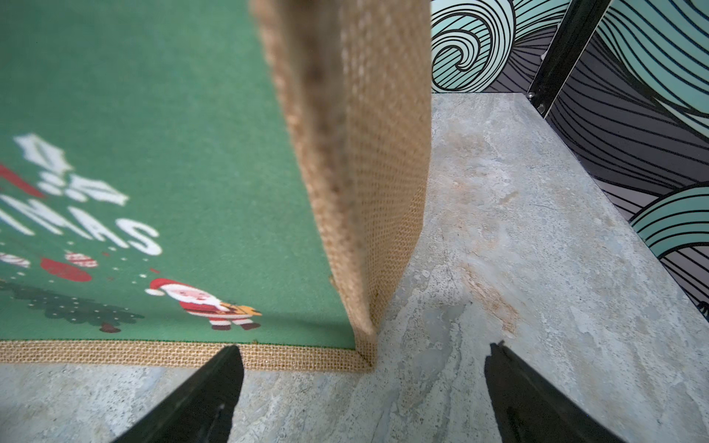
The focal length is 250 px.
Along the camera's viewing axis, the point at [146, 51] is 4.2 cm out.
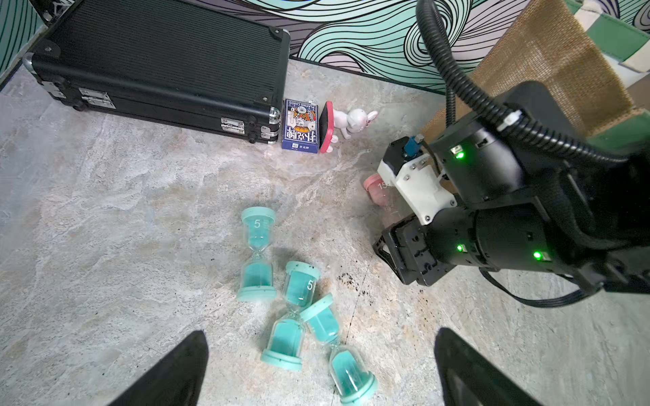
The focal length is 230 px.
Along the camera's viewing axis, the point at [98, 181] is 28.4 cm out.
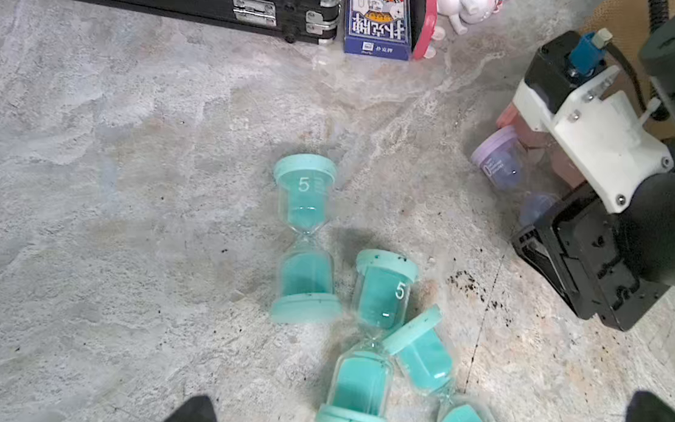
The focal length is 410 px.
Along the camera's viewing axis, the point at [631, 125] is 19.2 cm out.
